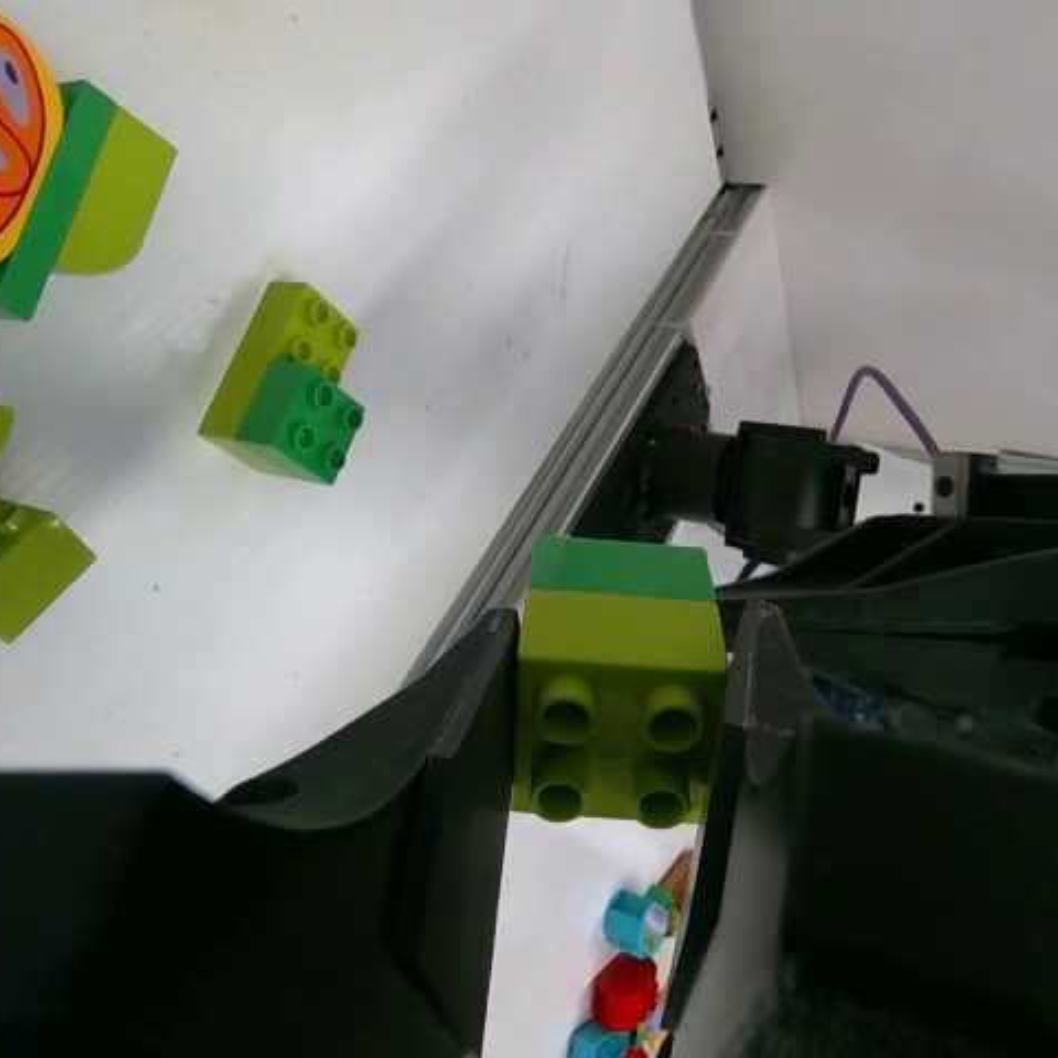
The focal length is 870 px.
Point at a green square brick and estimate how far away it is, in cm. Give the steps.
Position in the image: (624, 673)
Opposite edges: (613, 815), (627, 596)
Size in pixels = sqrt((627 - 613)**2 + (815 - 596)**2) = 219 px
True size ~ 3.5 cm
Depth = focal length * true size / size in pixels = 870 * 3.5 / 219 = 13.9 cm
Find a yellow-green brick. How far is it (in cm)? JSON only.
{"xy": [296, 325], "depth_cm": 30.5}
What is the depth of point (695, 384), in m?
0.640
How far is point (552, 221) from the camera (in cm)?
46.7
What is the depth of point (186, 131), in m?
0.276
